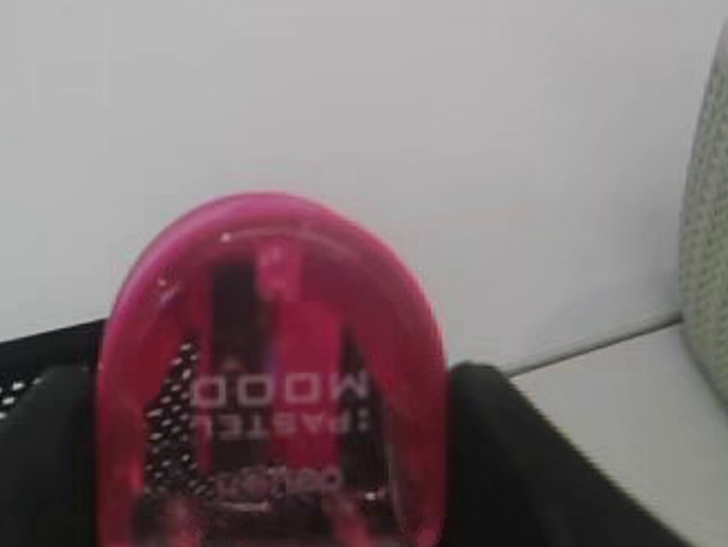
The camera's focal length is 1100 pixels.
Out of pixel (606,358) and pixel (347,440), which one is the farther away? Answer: pixel (606,358)
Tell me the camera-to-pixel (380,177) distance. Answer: about 351 mm
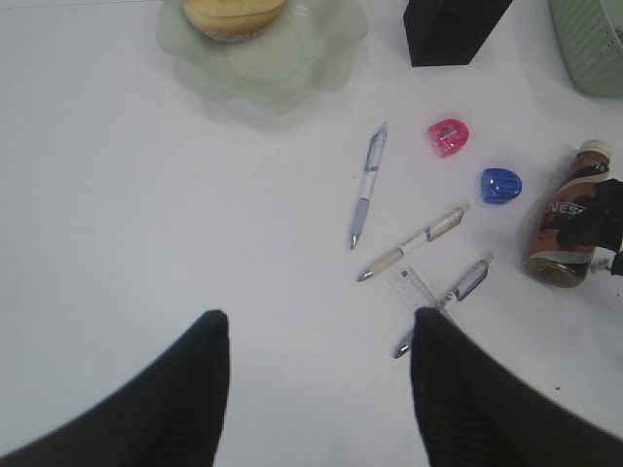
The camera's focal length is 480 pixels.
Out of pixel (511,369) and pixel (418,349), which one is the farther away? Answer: pixel (511,369)
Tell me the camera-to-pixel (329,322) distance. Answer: about 473 mm
